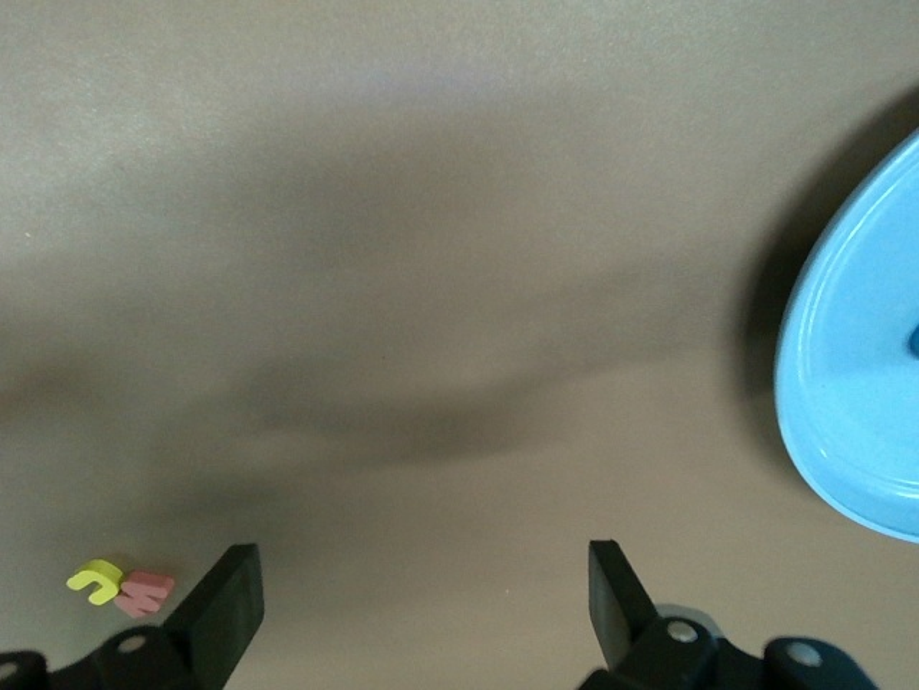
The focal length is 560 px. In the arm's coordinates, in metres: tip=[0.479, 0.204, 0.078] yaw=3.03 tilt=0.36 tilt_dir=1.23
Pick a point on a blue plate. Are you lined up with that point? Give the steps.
Blue plate: pixel (847, 365)
Going straight down, the gripper lands at: (451, 397)
Error right in the picture ≈ 0.154 m
Error up in the picture ≈ 0.023 m
Picture right, in the arm's axes = (cos(yaw), sin(yaw)) = (cos(3.03), sin(3.03)) = (-0.994, 0.111)
Picture up, in the arm's axes = (-sin(yaw), cos(yaw)) = (-0.111, -0.994)
Move = error right × picture right + error up × picture up = 0.154 × (-0.994, 0.111) + 0.023 × (-0.111, -0.994) = (-0.156, -0.006) m
Target = tip + move = (0.479, 0.204) + (-0.156, -0.006) = (0.323, 0.198) m
Distance to move = √((-0.156)² + (-0.006)²) = 0.156 m
Lined up (within 0.02 m)? 0.156 ≥ 0.02, so no
